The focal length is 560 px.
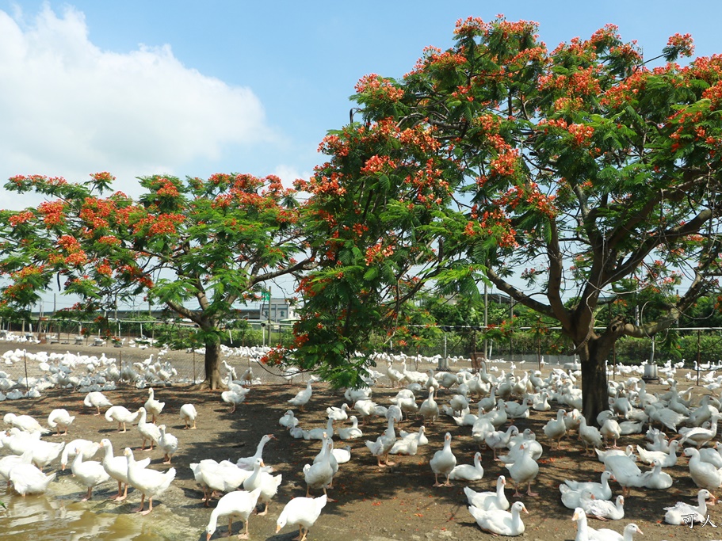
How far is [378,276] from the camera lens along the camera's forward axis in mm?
6689

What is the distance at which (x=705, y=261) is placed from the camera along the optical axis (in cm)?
908

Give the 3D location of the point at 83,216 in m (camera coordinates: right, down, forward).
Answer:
(-6.64, -1.29, 13.43)

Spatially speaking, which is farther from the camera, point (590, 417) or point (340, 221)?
point (590, 417)

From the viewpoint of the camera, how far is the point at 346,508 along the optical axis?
7374 mm

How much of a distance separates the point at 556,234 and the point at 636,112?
7.30 feet

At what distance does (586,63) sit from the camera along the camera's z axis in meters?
10.2

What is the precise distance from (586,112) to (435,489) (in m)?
5.99

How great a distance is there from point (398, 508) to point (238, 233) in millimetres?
7422

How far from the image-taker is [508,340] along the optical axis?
1233cm

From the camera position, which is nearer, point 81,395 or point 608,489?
point 608,489

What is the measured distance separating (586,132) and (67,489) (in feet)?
29.2

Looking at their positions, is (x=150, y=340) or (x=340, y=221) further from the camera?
(x=150, y=340)

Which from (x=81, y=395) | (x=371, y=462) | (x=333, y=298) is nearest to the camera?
(x=333, y=298)

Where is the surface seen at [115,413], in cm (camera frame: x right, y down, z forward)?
(-491, 287, 1121)

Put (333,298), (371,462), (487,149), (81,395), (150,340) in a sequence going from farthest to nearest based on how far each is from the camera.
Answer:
1. (150,340)
2. (81,395)
3. (371,462)
4. (487,149)
5. (333,298)

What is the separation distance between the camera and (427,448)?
32.9 ft

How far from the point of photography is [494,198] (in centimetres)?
769

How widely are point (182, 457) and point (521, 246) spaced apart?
7.13m

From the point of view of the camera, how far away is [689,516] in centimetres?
652

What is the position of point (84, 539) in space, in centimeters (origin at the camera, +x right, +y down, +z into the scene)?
(-315, 307, 639)

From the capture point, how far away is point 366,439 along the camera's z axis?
35.9 feet

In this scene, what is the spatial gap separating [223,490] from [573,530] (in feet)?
14.4
